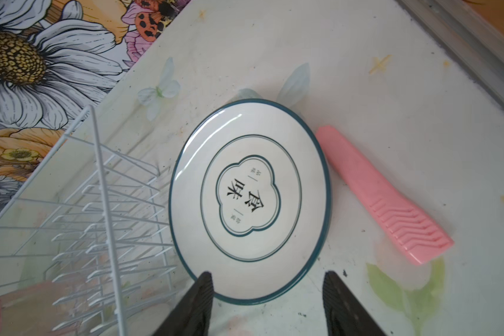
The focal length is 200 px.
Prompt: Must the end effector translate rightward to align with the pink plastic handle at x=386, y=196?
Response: yes

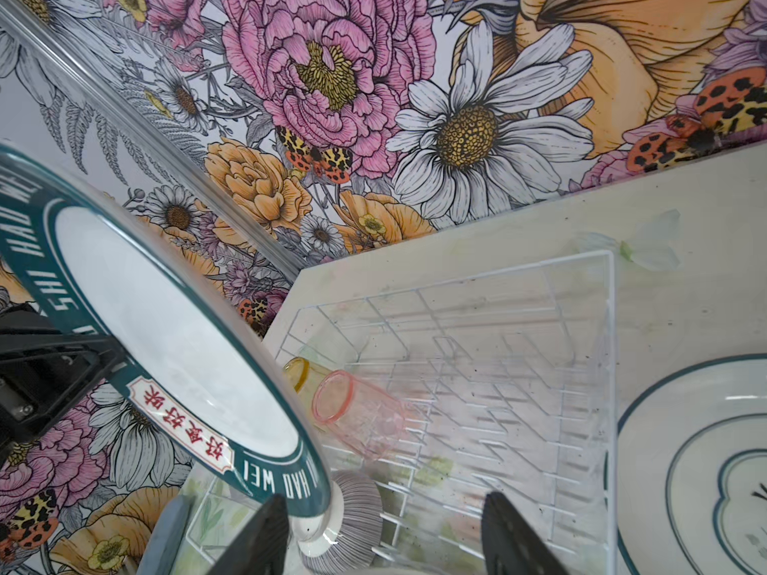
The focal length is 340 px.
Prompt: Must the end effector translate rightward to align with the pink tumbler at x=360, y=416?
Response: no

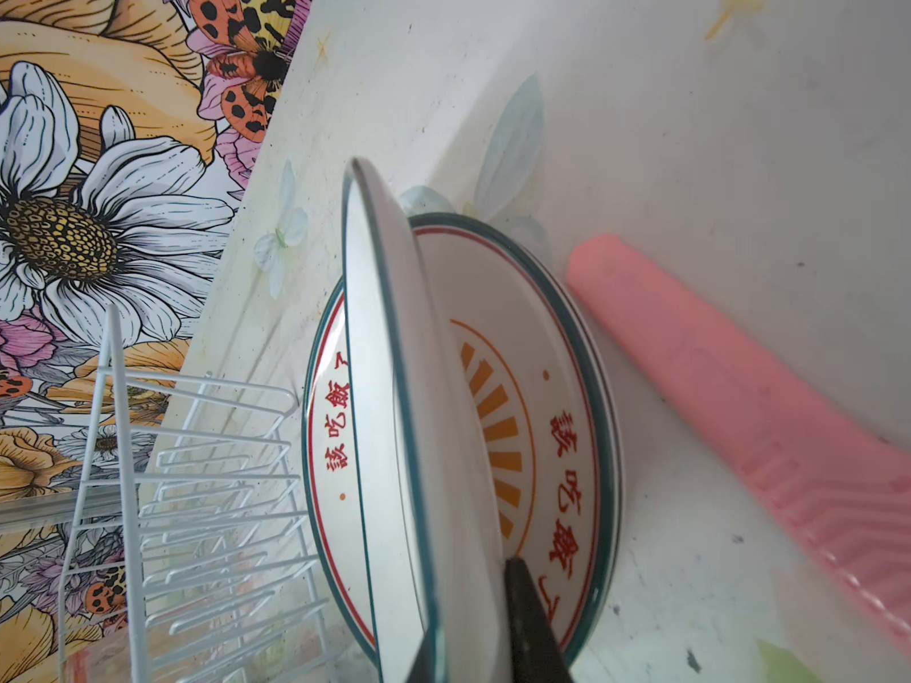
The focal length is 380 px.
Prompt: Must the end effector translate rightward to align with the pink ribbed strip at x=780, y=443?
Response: yes

